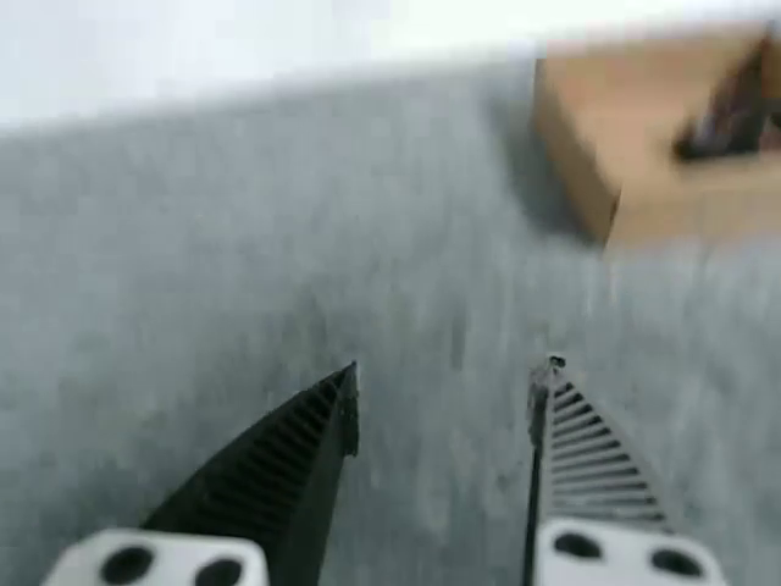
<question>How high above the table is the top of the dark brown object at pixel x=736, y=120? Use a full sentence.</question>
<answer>The top of the dark brown object at pixel x=736, y=120 is 21 mm above the table.</answer>
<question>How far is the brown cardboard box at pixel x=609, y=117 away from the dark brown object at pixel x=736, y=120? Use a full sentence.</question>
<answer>The straight-line distance between the brown cardboard box at pixel x=609, y=117 and the dark brown object at pixel x=736, y=120 is 74 mm.</answer>
